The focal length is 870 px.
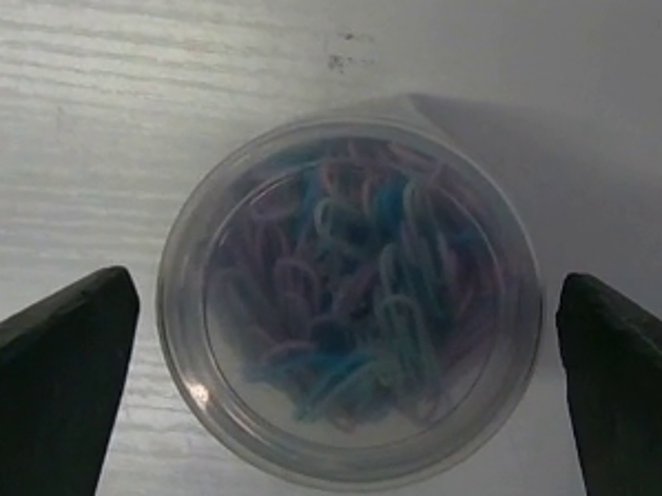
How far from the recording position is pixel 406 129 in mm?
172

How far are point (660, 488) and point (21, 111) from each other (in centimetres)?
14.3

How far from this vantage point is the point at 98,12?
6.90 inches

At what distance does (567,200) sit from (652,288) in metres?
0.03

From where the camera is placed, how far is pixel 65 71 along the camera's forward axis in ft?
0.59

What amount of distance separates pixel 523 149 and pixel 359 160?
0.05 meters

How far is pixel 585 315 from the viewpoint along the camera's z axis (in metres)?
0.13

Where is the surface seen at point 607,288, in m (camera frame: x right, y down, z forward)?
(0.042, 0.006, 0.132)

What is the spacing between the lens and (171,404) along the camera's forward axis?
0.19 m

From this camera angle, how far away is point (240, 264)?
0.14m

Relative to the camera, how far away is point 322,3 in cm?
17.2

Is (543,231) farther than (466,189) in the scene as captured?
Yes

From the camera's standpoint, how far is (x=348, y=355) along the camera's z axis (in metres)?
0.14

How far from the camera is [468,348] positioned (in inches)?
5.53

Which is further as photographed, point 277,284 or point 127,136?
point 127,136

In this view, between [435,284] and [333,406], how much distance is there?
0.03 meters

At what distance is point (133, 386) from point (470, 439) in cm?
8.2

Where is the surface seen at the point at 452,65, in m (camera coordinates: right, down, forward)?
(0.025, -0.037, 0.172)

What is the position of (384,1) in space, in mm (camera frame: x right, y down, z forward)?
(11, -49, 171)

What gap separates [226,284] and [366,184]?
0.090ft
